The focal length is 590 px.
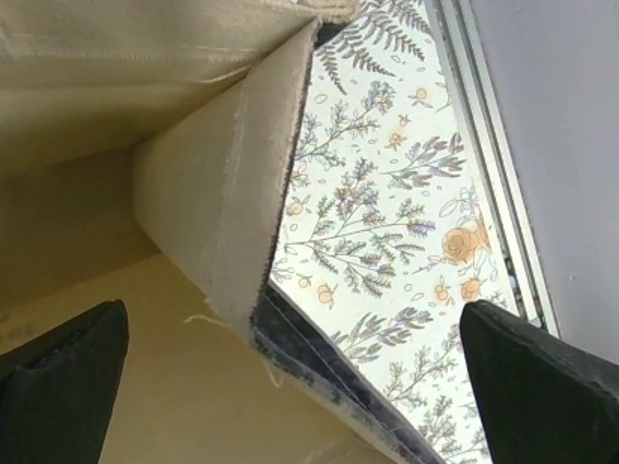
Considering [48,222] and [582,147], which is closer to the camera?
[48,222]

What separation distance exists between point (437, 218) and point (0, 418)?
41.1 centimetres

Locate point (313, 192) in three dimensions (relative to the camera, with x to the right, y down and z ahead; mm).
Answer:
(3, -28, 432)

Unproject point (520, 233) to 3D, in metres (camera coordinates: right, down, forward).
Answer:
(0.190, 0.002, 0.533)

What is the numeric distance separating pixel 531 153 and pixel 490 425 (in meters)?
0.437

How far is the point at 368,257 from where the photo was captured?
0.449 m

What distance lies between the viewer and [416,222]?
0.462m

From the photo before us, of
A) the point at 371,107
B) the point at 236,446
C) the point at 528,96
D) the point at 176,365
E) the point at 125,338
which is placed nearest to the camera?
the point at 125,338

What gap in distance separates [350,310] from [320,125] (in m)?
0.140

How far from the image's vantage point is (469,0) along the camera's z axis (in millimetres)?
516

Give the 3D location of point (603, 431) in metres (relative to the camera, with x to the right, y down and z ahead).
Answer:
(0.041, 0.028, 0.082)

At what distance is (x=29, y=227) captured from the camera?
35.9cm

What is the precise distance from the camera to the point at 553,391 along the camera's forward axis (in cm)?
9.8

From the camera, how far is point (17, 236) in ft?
1.172

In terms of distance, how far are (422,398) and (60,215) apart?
0.997 feet

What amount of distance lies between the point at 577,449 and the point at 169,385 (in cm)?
18.1

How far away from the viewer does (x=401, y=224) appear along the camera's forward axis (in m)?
0.457

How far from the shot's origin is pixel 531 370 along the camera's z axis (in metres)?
0.107

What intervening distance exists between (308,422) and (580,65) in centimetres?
37.2

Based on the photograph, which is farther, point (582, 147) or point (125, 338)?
point (582, 147)

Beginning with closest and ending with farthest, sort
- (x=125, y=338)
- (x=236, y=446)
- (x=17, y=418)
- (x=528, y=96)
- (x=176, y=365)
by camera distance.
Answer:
(x=17, y=418) < (x=125, y=338) < (x=236, y=446) < (x=176, y=365) < (x=528, y=96)

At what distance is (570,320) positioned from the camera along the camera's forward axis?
1.815ft

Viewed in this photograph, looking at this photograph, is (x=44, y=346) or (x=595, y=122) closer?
(x=44, y=346)
